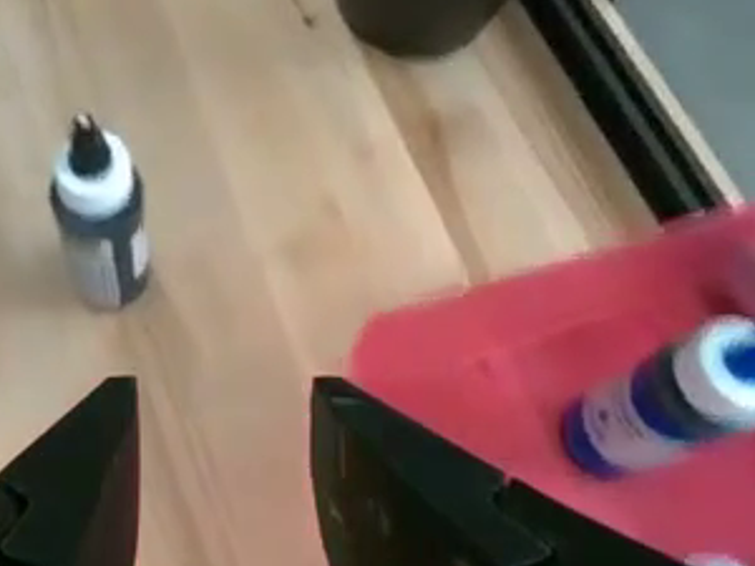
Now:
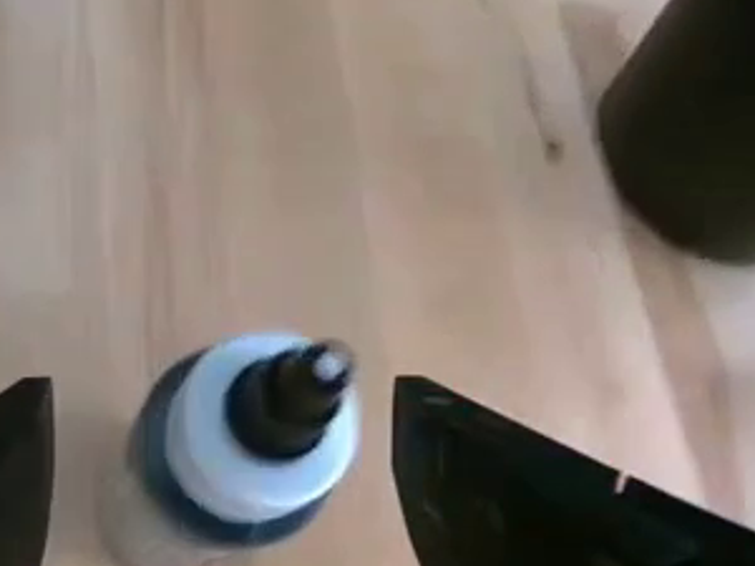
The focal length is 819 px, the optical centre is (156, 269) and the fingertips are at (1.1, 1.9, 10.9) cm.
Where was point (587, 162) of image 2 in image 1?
[335, 23]
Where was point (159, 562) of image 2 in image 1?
[97, 283]
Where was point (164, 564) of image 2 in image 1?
[99, 283]
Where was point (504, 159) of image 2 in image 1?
[279, 36]
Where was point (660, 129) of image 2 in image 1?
out of view
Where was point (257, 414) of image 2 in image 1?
[83, 160]
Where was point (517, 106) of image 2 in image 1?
[283, 2]
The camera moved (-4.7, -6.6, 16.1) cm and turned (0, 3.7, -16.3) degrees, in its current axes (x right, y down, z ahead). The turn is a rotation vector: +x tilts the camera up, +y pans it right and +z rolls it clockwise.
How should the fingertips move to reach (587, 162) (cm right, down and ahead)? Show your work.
In image 1: (335, 23)
Lens distortion: small
Corrected for the turn = (335, 23) rotated by (0, -3.7, 16.3) degrees = (342, 78)
Shift in x = 342 − 587 = -245 px
Pixels from centre = 342 − 156 = 186 px
Depth = (focal length × move right − pixels from centre × move ahead) / shift = (819 × (-4.7) − 186 × 16.1) / (-245) = (-3849.3 − 2994.6) / (-245) = -6843.9 / (-245) = 27.9 cm
Right of the camera = (x − centre x) × depth / focal length = (587 − 156) × 27.9 / 819 = 14.7 cm
Down from the camera = (y − centre y) × depth / focal length = (162 − 269) × 27.9 / 819 = -3.6 cm
From the fingertips = (right, down, depth) − fingertips = (14.7, -3.6, 27.9) − (1.1, 1.9, 10.9) = (13.6, -5.5, 17.0) cm
If I closed now, would that point be between the fingertips? no
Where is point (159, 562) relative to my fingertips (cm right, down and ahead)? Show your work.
In image 1: (97, 283)
Lens distortion: small
Corrected for the turn = (97, 283) rotated by (0, -3.7, 16.3) degrees = (43, 258)
Shift in y = 258 − 562 = -304 px
Pixels from centre = 258 − 269 = -11 px
Depth = (focal length × move down − pixels from centre × move ahead) / shift = (819 × (-6.6) − (-11) × 16.1) / (-304) = (-5405.4 − (-177.1)) / (-304) = -5228.3 / (-304) = 17.2 cm
Right of the camera = (x − centre x) × depth / focal length = (159 − 156) × 17.2 / 819 = 0.1 cm
Down from the camera = (y − centre y) × depth / focal length = (562 − 269) × 17.2 / 819 = 6.2 cm
From the fingertips = (right, down, depth) − fingertips = (0.1, 6.2, 17.2) − (1.1, 1.9, 10.9) = (-1.0, 4.3, 6.3) cm
If I closed now, would that point be between the fingertips? no
